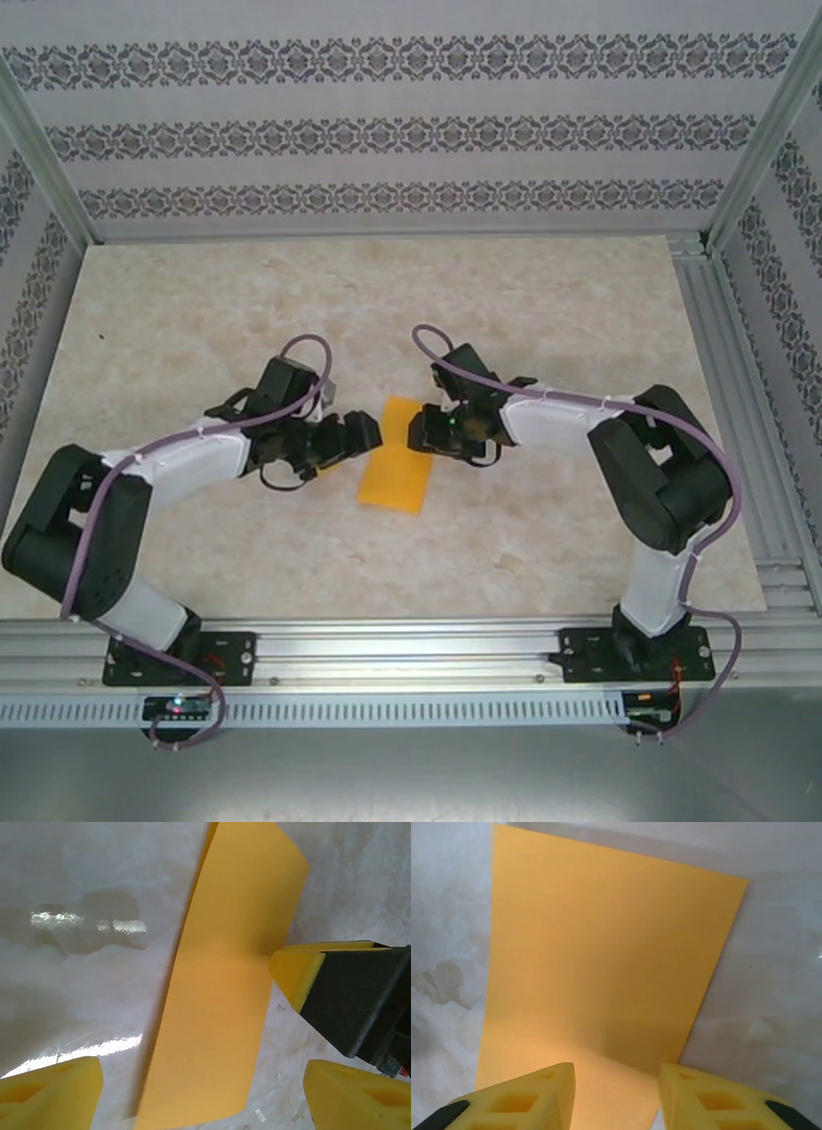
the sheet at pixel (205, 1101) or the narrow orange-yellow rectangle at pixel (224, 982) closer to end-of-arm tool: the narrow orange-yellow rectangle
